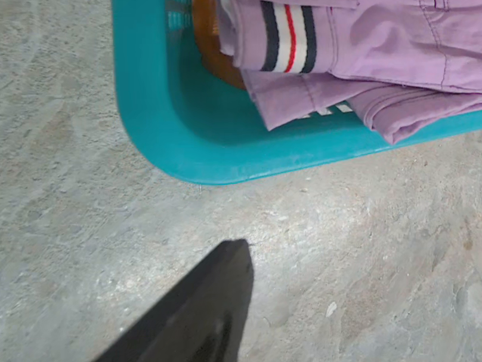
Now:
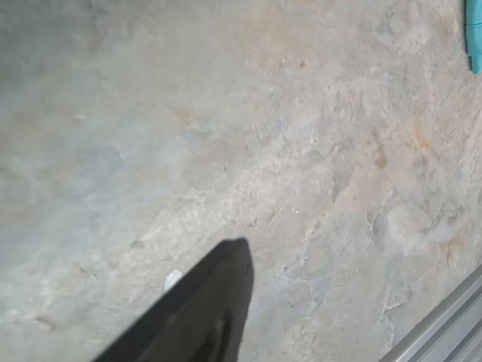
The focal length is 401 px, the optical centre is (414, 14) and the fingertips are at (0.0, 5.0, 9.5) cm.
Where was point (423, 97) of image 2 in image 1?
out of view
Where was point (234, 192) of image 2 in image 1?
[373, 252]
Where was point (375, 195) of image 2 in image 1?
[461, 271]
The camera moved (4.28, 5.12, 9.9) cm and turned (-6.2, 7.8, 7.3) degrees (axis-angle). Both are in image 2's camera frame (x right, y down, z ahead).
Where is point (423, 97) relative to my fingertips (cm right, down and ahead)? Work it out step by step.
Match in image 1: out of view, so can't triangulate
Estimated depth ~ 31.3 cm
Right of the camera ~ 0.7 cm
Down from the camera ~ 6.1 cm
Offset = (right, down, depth) - fingertips = (0.7, 6.1, 31.3) - (0.0, 5.0, 9.5) = (0.7, 1.1, 21.8) cm
Is that point where the fingertips would close? no
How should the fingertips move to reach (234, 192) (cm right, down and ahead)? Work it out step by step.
Match in image 1: (373, 252)
Lens distortion: small
Without the rotation = (373, 252) rotated by (6.2, -7.8, -7.3) degrees = (348, 207)
Shift in x = 348 - 234 = 114 px
Pixels from centre = 348 - 414 = -66 px
Depth = (focal length * move right - pixels from centre * move ahead) / shift = (401 * 4.28 - (-66) * 9.9) / 114 = (1716.28 - (-653.4)) / 114 = 2369.68 / 114 = 20.8 cm
Right of the camera ~ -9.4 cm
Down from the camera ~ 8.6 cm
Offset = (right, down, depth) - fingertips = (-9.4, 8.6, 20.8) - (0.0, 5.0, 9.5) = (-9.4, 3.6, 11.3) cm
Is that point where the fingertips would close? no
